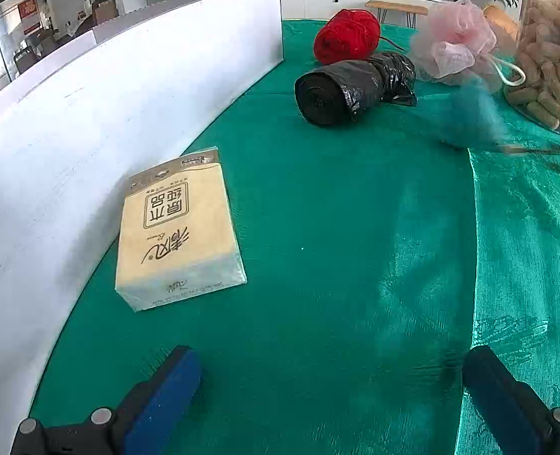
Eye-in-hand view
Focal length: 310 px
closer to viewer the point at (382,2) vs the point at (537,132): The point at (537,132).
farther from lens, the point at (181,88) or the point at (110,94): The point at (181,88).
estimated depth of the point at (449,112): 21.3 cm.
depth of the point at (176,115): 19.9 cm.
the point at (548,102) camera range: 18.4 cm.
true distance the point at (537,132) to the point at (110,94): 31.6 cm.
